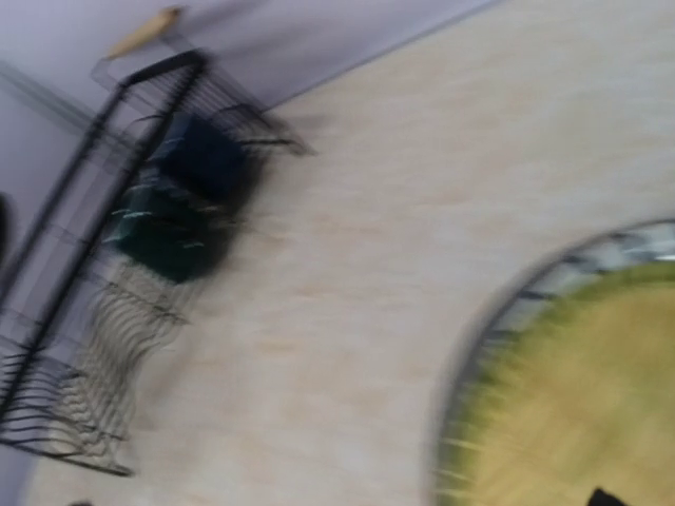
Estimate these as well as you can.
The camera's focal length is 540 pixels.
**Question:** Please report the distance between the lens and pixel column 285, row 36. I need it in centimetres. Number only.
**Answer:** 60.0

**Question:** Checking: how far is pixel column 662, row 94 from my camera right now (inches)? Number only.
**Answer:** 11.6

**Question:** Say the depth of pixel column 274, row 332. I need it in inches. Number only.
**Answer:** 17.8

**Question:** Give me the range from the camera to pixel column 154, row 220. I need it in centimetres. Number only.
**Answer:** 51.9

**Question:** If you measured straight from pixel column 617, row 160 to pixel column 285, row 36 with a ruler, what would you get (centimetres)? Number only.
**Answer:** 42.5

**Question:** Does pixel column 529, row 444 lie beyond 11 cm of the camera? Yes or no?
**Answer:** yes

